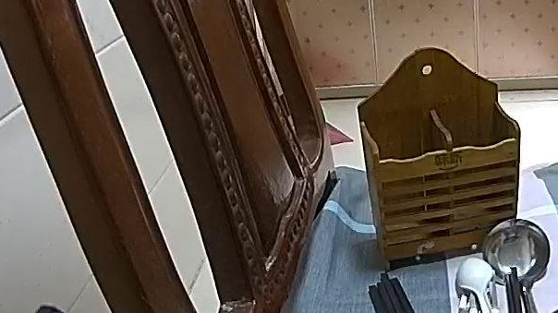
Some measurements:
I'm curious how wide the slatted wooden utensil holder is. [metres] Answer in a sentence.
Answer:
The slatted wooden utensil holder has a width of 0.143 m.
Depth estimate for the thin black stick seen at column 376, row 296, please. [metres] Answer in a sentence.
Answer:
The camera sees the thin black stick seen at column 376, row 296 at a depth of 0.518 m.
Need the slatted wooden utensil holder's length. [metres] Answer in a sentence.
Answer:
Judging from the image, the slatted wooden utensil holder is about 0.202 m long.
